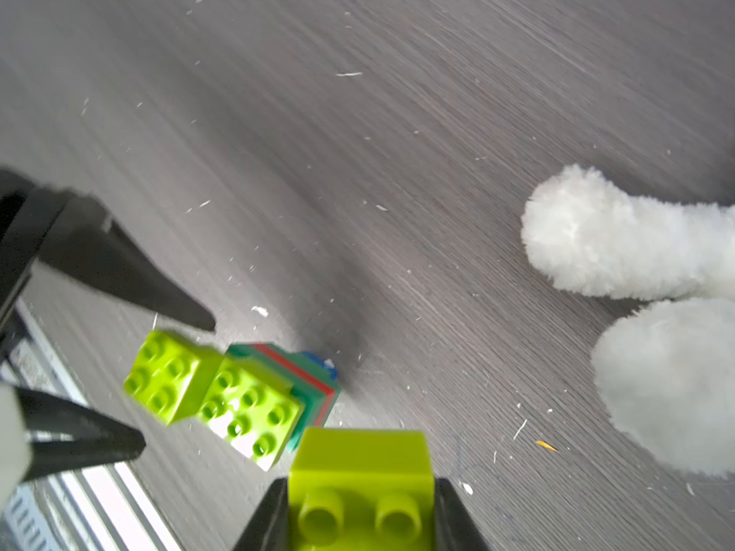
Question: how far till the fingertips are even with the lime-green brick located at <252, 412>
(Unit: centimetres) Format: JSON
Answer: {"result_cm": 7.7}

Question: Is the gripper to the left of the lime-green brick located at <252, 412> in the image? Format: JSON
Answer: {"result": false}

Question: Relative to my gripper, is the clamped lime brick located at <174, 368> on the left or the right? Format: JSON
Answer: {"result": "left"}

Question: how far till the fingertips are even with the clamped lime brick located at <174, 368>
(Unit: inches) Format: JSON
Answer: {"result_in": 3.1}

